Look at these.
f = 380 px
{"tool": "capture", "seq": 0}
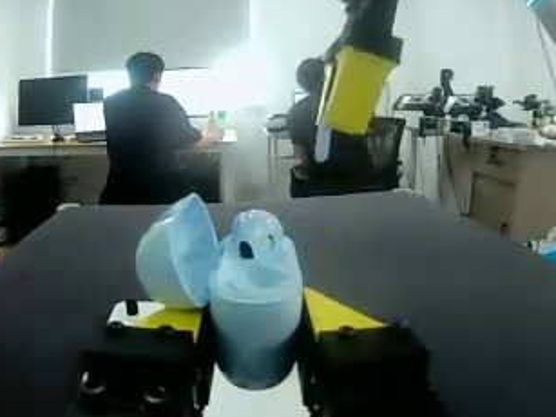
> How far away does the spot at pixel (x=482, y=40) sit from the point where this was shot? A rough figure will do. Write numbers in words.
two hundred fifty-nine centimetres
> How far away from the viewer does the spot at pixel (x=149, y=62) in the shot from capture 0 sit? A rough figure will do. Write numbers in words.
one hundred fifty-nine centimetres
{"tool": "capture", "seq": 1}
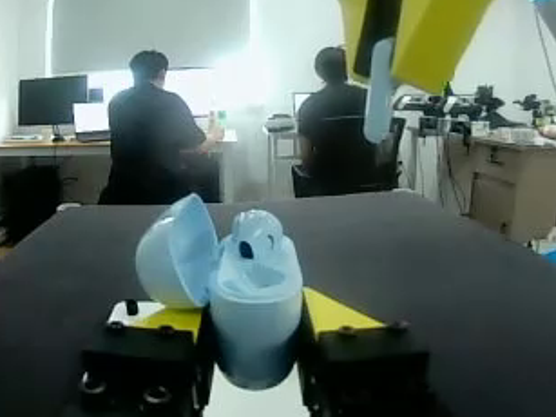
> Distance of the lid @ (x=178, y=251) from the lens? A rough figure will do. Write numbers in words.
ten centimetres
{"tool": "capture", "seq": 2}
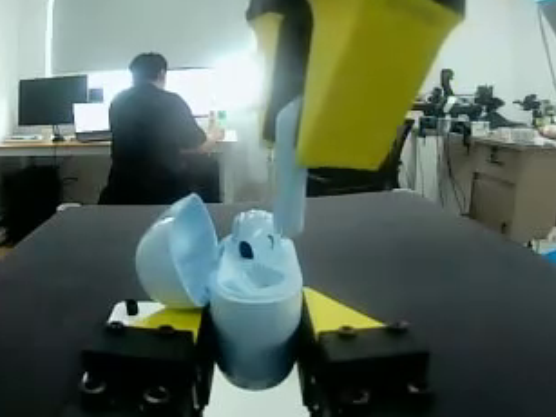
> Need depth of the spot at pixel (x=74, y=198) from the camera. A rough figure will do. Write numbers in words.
two hundred fifty-three centimetres
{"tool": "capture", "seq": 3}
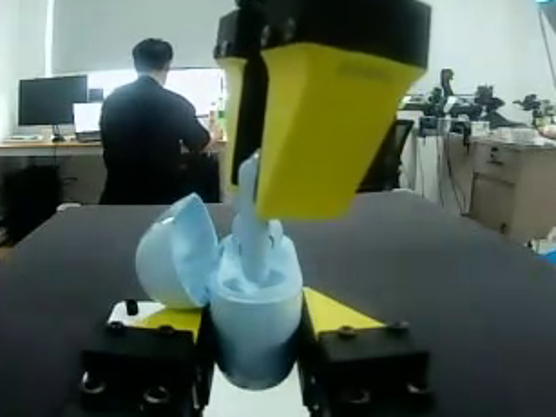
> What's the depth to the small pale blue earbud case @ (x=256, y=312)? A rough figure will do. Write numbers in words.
nine centimetres
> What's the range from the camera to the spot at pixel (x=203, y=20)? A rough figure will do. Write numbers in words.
two hundred forty-one centimetres
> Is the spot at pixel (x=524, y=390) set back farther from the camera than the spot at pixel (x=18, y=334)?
no
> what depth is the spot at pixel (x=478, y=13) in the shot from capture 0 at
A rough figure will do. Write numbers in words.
two hundred fifty-two centimetres
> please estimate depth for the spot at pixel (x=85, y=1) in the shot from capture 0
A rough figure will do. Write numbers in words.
two hundred twenty-four centimetres
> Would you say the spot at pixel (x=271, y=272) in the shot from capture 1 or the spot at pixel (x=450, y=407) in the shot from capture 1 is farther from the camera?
the spot at pixel (x=450, y=407) in the shot from capture 1
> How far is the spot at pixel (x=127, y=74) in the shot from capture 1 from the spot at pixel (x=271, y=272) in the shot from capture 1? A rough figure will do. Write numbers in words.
two hundred sixty-six centimetres
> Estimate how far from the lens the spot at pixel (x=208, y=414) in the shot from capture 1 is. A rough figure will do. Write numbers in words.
twenty centimetres
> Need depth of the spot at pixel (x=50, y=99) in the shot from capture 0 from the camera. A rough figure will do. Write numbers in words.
two hundred eleven centimetres
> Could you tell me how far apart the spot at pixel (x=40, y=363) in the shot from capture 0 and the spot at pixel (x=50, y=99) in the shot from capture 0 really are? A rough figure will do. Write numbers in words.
two hundred forty-four centimetres
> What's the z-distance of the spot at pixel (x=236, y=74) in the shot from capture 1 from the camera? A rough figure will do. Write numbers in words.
two hundred fifty-three centimetres
